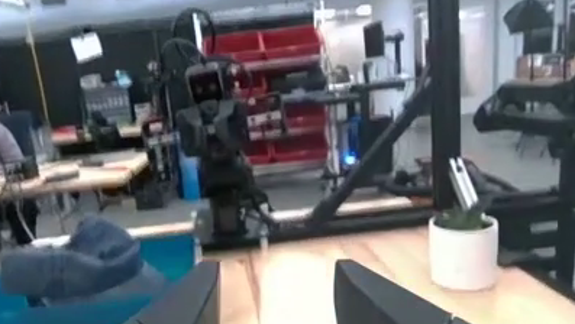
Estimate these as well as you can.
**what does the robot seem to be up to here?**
probably tabletop pick and place

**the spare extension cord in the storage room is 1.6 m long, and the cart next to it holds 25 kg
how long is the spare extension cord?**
1.6 m

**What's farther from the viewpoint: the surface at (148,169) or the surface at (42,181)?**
surface at (148,169)

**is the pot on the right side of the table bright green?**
no, it's white

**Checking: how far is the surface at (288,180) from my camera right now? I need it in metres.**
4.33

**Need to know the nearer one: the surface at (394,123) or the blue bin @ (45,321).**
blue bin @ (45,321)

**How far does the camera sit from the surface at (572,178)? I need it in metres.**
0.82

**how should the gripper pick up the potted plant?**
grip the pot gently and keep it upright

